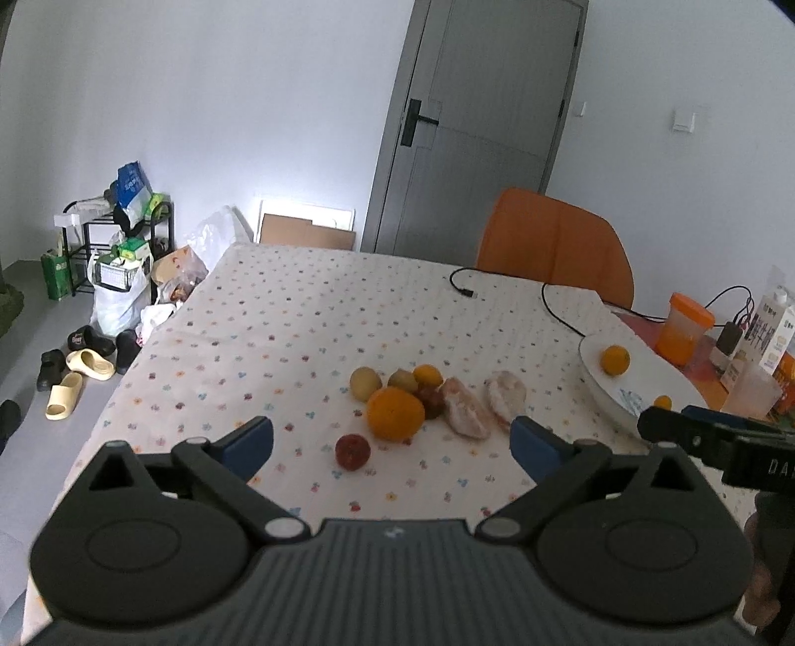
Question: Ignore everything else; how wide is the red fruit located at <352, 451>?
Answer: 2.4 centimetres

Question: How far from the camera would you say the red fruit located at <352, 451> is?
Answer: 23.1 centimetres

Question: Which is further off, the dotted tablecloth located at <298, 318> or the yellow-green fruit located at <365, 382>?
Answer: The dotted tablecloth

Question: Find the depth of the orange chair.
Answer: 85.4 centimetres

